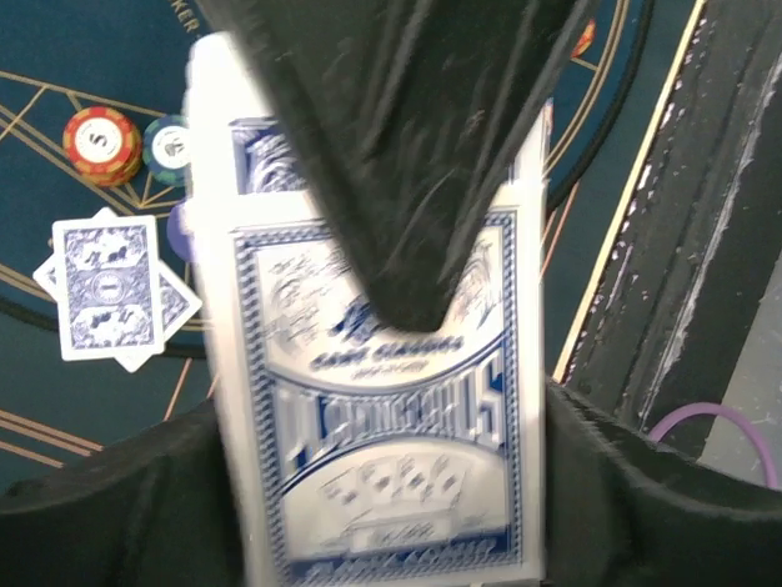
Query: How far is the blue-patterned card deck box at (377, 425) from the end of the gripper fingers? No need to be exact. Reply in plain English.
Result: The blue-patterned card deck box at (377, 425) is located 6 centimeters from the end effector's fingertips.
